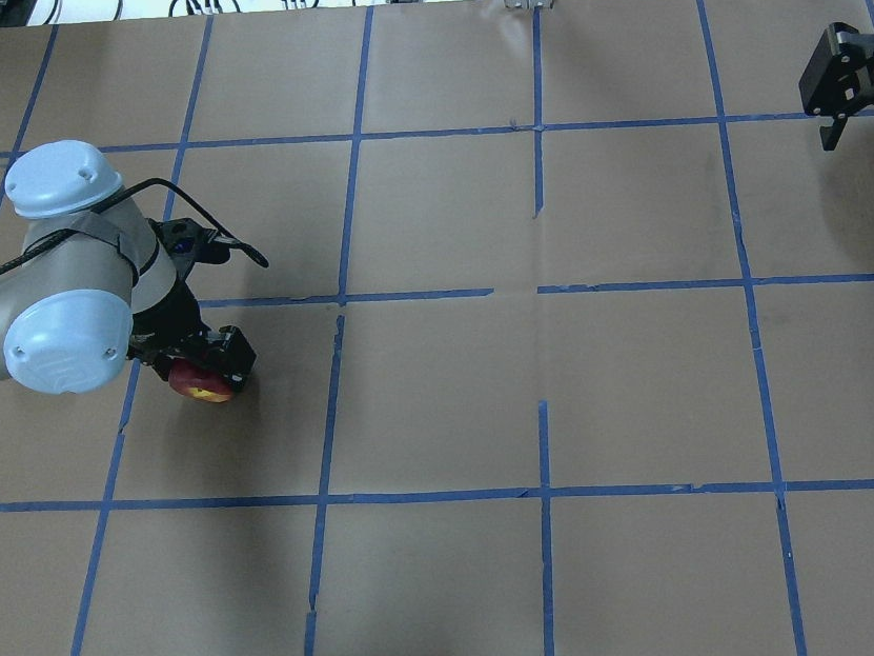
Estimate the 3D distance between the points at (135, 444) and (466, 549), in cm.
39.7
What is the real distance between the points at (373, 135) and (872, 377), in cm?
69.0
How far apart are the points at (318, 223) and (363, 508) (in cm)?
36.7
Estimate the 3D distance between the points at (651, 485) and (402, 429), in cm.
28.1
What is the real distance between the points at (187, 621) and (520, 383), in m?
0.42
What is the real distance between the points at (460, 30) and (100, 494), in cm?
75.4
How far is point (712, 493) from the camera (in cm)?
77.5
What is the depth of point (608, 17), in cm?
104.8
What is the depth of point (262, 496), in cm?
79.8
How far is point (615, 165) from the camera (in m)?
0.95
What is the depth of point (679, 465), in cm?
79.1
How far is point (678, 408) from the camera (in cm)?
81.4
